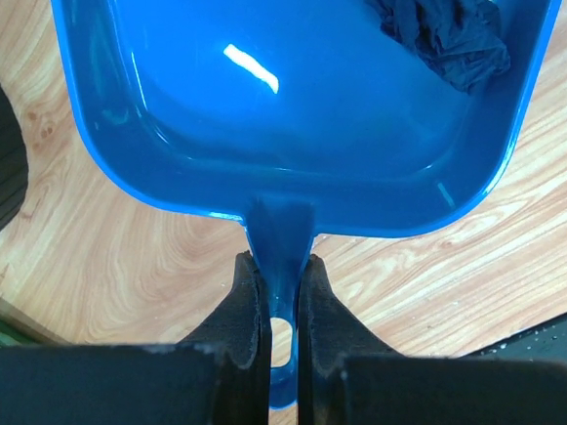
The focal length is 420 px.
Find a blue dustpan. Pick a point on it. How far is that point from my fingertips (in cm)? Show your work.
Where the fingertips would meet: at (286, 265), depth ≈ 14.9 cm
Blue dustpan: at (266, 120), depth ≈ 12.8 cm
Ahead = object depth − fingertip depth = 12.8 − 14.9 = -2.1 cm
Right of the fingertips ≈ -0.6 cm
Down from the fingertips ≈ -4.6 cm
Total distance = √(ahead² + right² + down²) = √((-2.1)² + (-0.6)² + (-4.6)²) = 5.1 cm
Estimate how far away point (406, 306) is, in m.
0.246
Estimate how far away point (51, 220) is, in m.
0.274
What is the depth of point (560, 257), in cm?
20.7
